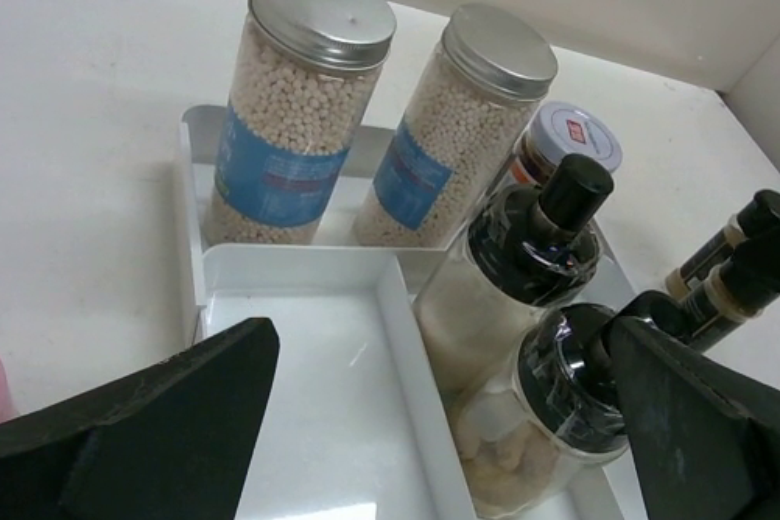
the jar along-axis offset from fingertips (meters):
0.21
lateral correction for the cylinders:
left
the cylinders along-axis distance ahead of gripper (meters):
0.13
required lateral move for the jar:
right
